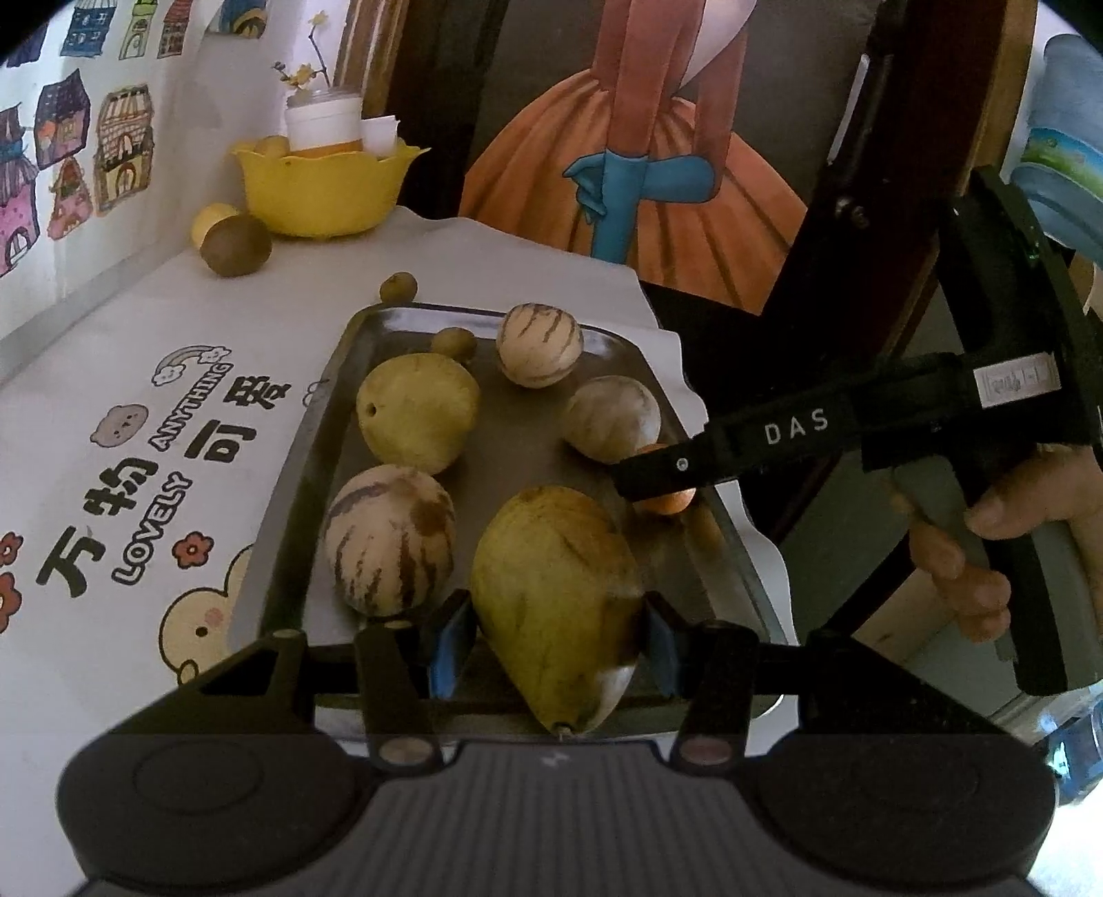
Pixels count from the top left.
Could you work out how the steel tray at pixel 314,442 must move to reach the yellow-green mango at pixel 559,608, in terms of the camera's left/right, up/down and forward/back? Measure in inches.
4.3 in to the right / 1.9 in down / 3.4 in back
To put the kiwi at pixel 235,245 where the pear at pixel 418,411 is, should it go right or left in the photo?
Right
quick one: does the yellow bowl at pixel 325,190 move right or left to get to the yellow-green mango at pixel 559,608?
Right
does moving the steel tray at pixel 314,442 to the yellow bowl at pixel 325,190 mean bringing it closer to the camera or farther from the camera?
Farther
